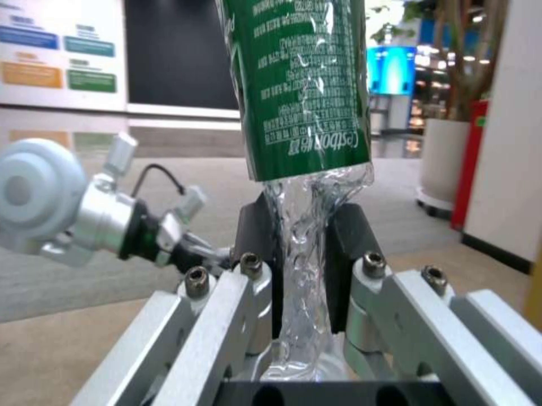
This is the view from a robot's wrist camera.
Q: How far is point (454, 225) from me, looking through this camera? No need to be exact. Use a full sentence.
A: The depth of point (454, 225) is 1.7 meters.
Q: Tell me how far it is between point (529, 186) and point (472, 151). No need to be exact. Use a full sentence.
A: The real-world distance between point (529, 186) and point (472, 151) is approximately 0.4 meters.
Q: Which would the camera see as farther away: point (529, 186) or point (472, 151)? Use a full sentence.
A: Between point (529, 186) and point (472, 151), the greater distance from the camera belongs to point (472, 151).
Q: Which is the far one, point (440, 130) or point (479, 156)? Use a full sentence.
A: Of point (440, 130) and point (479, 156), the more distant from the viewpoint is point (440, 130).
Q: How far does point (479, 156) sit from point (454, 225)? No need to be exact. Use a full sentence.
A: A string stretched from point (454, 225) to point (479, 156) would measure 0.4 meters.
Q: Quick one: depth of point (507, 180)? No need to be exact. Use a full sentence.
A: The z-distance from the camera to point (507, 180) is 1.3 meters.
